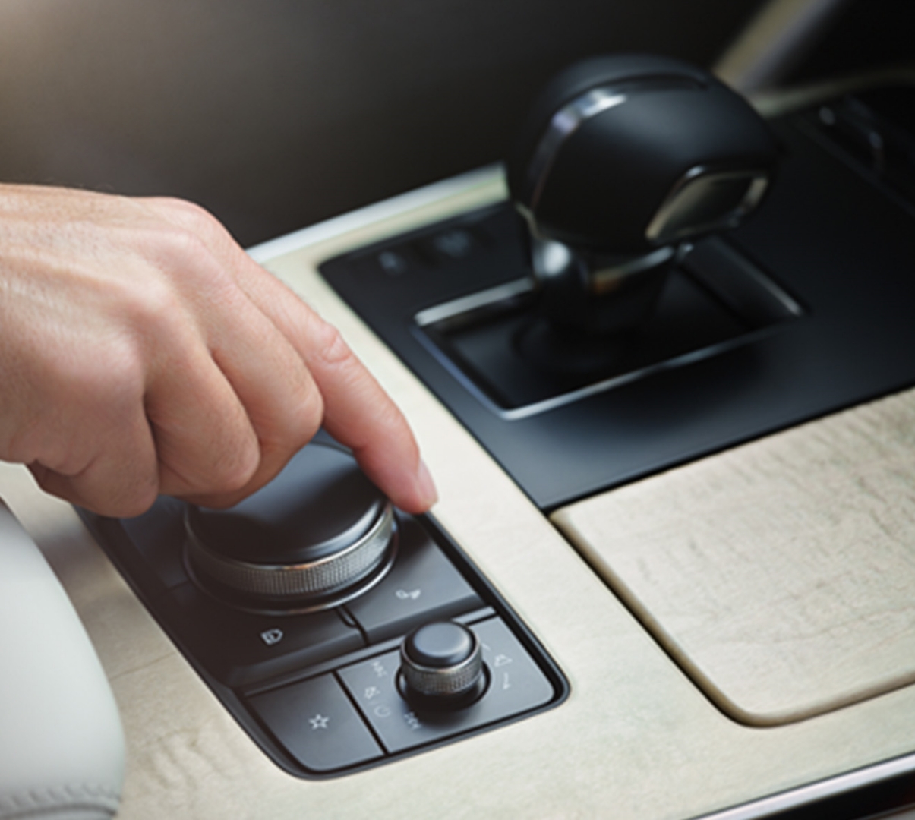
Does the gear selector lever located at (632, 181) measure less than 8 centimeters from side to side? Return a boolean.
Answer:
true
